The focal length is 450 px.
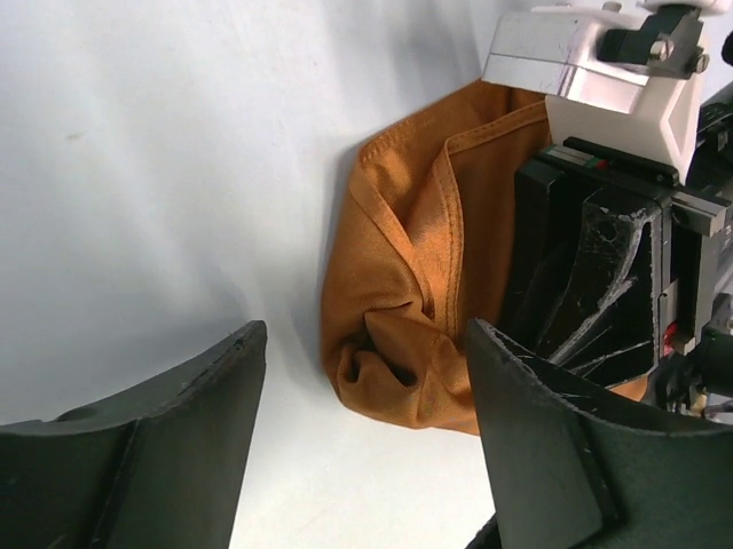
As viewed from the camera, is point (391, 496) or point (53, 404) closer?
point (53, 404)

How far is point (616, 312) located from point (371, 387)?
0.10 metres

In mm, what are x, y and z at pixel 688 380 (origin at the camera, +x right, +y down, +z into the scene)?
(304, 102, 418)

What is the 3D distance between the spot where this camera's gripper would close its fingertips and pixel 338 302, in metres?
0.03

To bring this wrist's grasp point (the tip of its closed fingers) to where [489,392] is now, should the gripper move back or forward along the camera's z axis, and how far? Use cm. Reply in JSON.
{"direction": "back", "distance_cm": 2.9}

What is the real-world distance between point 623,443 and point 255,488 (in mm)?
141

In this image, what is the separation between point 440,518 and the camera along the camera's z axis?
0.757 feet

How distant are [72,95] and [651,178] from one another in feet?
0.59

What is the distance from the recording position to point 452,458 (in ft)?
0.77

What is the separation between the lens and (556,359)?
181 mm

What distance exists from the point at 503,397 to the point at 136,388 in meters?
0.08

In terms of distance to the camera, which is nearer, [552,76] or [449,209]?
[552,76]

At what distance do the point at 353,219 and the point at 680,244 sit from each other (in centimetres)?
11.6

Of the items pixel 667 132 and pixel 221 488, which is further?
pixel 667 132

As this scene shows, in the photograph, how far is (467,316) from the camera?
0.21 meters

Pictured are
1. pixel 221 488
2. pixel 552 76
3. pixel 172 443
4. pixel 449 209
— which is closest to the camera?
pixel 172 443

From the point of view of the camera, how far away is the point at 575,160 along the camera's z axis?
166mm

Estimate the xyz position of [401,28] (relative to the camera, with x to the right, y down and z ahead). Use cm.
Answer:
(1.4, -10.2, 18.6)

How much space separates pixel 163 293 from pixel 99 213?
1.14 inches

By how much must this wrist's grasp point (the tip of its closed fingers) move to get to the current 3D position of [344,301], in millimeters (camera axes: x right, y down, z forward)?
(-7, -7, 22)

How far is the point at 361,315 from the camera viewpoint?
0.563ft

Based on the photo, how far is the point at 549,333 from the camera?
18.4 cm

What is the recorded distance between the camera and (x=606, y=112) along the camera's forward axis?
0.15m

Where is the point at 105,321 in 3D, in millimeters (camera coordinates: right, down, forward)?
(-75, 14, 129)

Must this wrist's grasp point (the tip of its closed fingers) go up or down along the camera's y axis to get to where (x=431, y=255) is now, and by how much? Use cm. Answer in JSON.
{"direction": "up", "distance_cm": 2.5}

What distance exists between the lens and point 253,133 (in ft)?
0.50

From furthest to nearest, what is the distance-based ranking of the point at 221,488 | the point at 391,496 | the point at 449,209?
the point at 391,496 → the point at 449,209 → the point at 221,488
